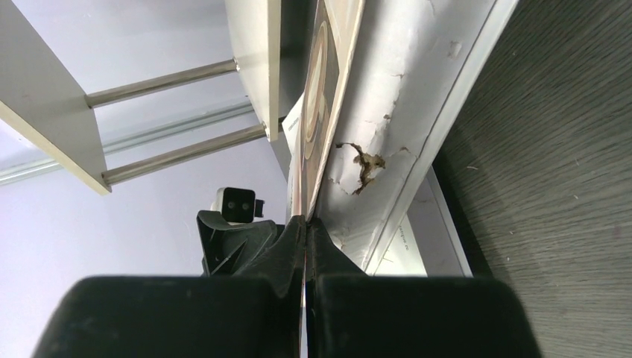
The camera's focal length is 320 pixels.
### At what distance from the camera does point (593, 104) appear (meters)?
0.147 m.

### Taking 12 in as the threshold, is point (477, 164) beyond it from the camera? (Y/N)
N.

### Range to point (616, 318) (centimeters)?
17.2 cm.

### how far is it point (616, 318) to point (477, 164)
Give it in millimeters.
112 mm.

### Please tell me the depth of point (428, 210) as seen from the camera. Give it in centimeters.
24.7 cm.

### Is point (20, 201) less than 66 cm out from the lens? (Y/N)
N.

